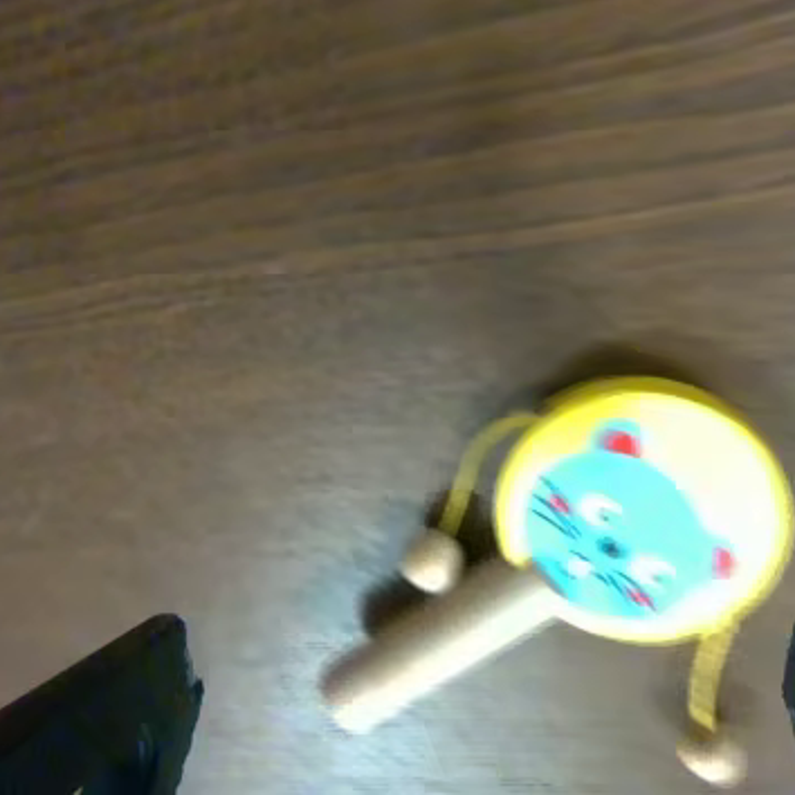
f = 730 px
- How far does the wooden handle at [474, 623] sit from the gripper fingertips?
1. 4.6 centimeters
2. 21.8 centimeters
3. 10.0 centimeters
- 1
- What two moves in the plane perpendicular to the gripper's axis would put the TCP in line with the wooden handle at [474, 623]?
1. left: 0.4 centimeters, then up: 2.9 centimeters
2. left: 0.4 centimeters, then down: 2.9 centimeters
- 2
